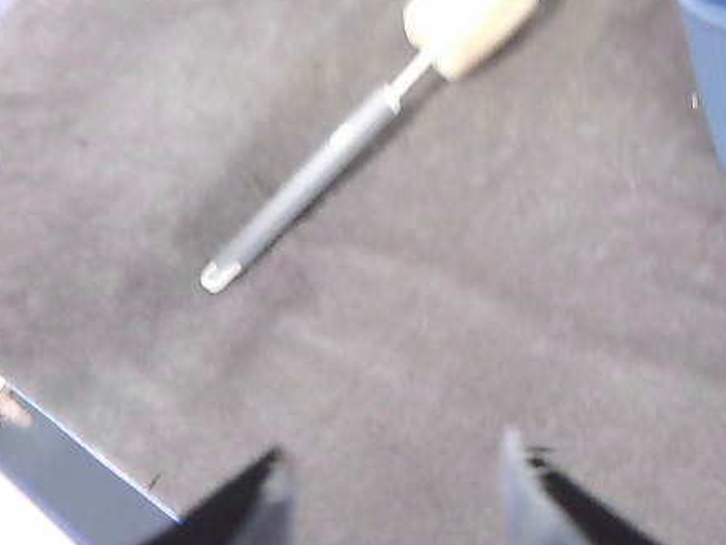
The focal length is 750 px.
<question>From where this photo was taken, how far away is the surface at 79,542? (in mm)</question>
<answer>408 millimetres</answer>
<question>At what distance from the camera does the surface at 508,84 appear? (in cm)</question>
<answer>46 centimetres</answer>
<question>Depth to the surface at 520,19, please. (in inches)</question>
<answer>18 inches</answer>
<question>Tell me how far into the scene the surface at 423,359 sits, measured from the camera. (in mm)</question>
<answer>376 millimetres</answer>
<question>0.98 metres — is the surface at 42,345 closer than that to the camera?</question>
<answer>yes</answer>
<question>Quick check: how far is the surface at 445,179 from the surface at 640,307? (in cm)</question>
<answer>14 centimetres</answer>
